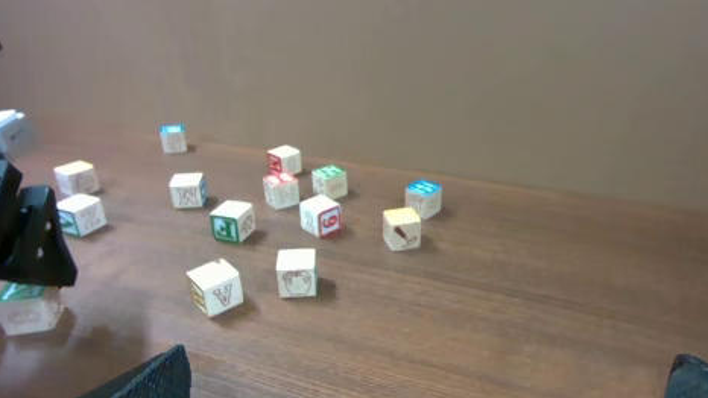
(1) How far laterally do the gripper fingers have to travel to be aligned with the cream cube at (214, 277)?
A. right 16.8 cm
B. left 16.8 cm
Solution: B
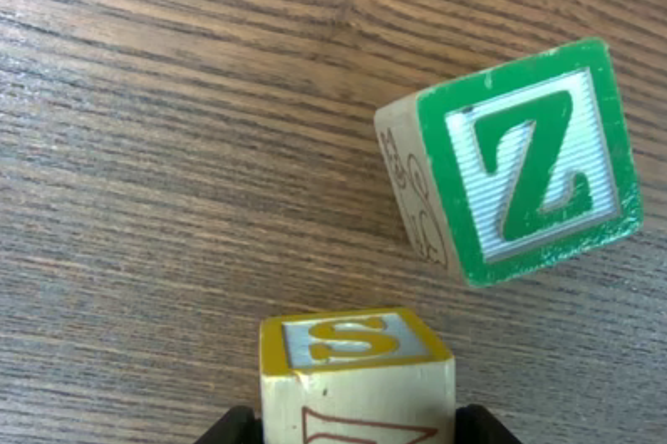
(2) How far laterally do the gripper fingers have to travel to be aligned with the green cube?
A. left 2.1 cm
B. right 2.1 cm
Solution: B
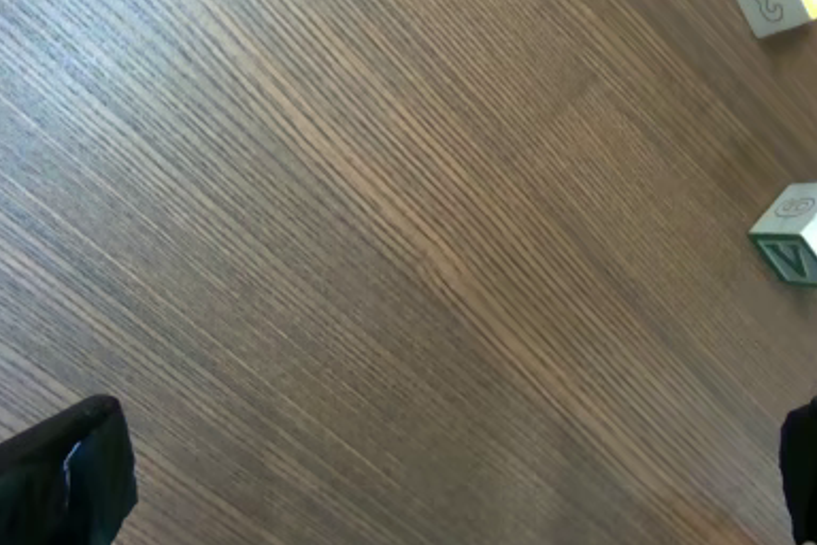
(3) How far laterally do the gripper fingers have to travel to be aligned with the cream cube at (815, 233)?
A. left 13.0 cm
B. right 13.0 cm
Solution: B
